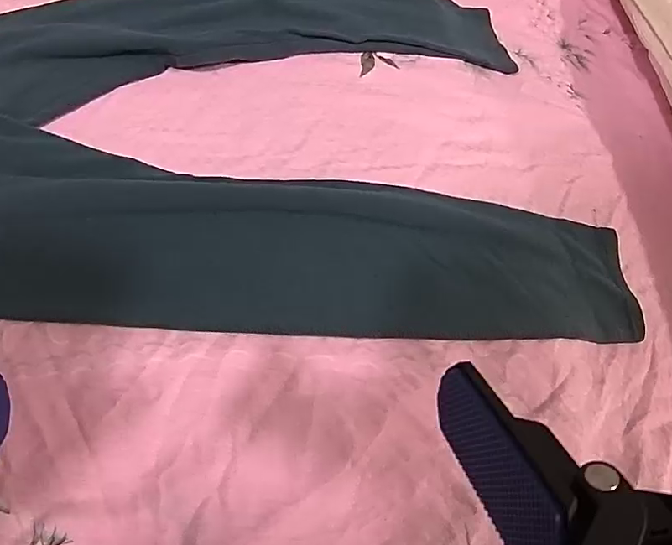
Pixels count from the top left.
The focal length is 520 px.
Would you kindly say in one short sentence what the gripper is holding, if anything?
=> The gripper is not holding anything.
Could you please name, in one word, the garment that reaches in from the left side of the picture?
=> Pants
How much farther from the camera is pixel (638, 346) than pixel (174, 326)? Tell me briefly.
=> Just about 7.4 cm.
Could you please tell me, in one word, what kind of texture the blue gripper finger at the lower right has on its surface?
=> Ridged
